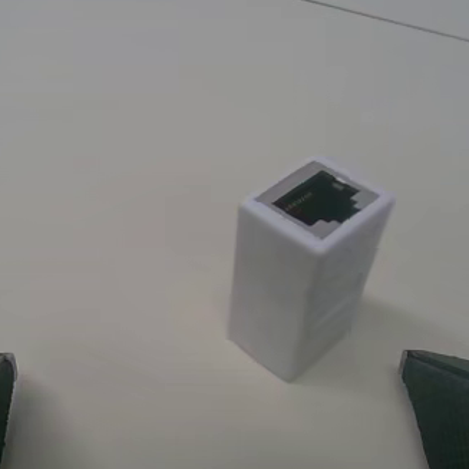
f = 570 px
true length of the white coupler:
3.8 cm
